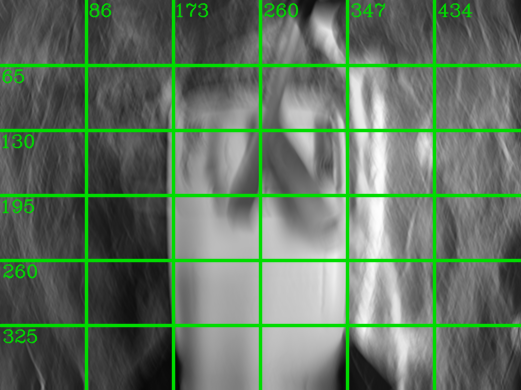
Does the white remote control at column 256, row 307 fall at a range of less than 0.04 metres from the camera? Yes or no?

No

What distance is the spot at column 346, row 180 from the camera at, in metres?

0.085

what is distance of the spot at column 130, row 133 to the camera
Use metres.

0.103

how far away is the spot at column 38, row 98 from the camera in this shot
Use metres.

0.106

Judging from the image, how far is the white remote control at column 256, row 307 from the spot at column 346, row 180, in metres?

0.045

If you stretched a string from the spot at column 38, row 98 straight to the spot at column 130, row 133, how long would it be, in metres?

0.060

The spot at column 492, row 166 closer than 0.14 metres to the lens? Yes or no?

Yes

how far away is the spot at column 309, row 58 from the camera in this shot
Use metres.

0.101

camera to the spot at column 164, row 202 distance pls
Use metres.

0.101

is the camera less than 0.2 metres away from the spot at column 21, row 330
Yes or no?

Yes

